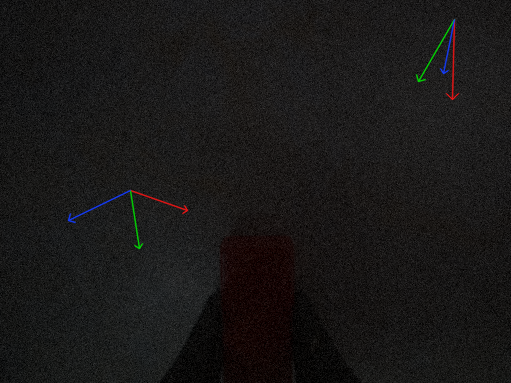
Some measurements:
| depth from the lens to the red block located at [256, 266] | 8 centimeters |
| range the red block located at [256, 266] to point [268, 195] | 3 centimeters |
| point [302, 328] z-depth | 8 centimeters |
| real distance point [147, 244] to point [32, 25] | 11 centimeters |
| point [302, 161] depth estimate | 10 centimeters |
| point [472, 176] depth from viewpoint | 9 centimeters |
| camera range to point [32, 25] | 10 centimeters |
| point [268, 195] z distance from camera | 10 centimeters |
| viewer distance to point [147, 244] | 10 centimeters |
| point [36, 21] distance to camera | 10 centimeters |
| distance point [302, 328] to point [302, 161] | 6 centimeters |
